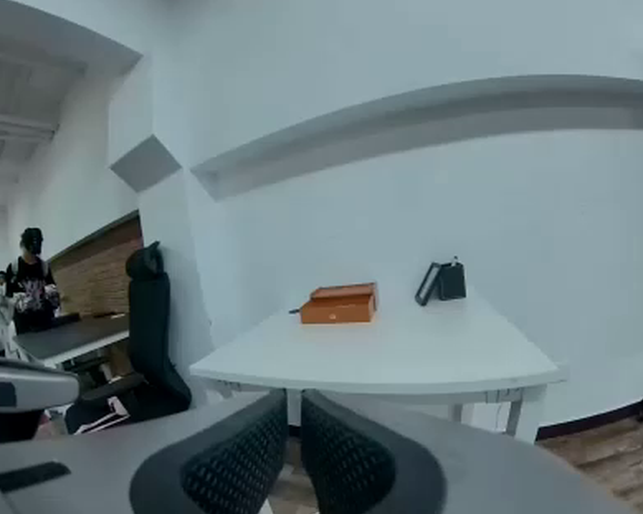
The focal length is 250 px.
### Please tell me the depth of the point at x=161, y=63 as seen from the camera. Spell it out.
thirty-seven inches

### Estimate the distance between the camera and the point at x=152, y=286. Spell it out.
forty-one inches

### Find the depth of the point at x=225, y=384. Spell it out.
twenty-three inches

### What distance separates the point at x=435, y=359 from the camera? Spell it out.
nineteen inches

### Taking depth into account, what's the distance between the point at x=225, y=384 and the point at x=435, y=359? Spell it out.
twenty-one inches

